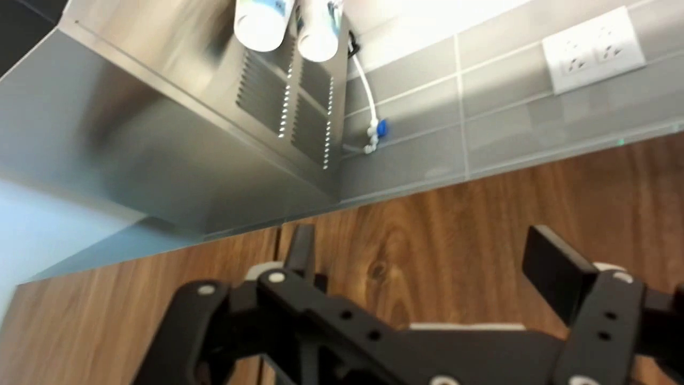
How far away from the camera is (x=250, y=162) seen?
0.579 m

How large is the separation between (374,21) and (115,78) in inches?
23.55

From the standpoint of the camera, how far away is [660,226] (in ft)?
0.633

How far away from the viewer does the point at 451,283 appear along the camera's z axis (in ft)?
0.791

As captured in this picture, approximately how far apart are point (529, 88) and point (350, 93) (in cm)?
36.5

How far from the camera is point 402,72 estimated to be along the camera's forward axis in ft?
2.584

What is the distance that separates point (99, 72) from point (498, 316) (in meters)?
0.442

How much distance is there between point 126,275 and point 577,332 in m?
0.505

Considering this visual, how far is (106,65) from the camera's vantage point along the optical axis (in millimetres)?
404

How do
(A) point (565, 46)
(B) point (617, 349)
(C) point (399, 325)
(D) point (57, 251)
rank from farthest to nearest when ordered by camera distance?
(D) point (57, 251) > (A) point (565, 46) > (C) point (399, 325) > (B) point (617, 349)

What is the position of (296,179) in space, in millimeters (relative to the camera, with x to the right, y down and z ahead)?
(-76, -23, 626)

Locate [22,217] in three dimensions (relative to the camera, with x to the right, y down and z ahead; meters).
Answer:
(-0.580, 0.042, 0.708)

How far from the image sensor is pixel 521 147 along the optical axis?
59.0 centimetres

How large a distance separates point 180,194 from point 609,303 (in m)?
0.693

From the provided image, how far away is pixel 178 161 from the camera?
0.583m

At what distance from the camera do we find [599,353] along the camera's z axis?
0.077m

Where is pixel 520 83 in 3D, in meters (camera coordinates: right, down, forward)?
(0.284, -0.178, 0.632)

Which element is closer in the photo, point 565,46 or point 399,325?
point 399,325

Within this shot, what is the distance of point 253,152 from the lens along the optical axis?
555 mm

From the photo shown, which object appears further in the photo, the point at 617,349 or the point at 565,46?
the point at 565,46

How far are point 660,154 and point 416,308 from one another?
0.157m

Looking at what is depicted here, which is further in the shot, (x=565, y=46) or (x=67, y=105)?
(x=565, y=46)

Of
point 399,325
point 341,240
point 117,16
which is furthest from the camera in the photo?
point 117,16
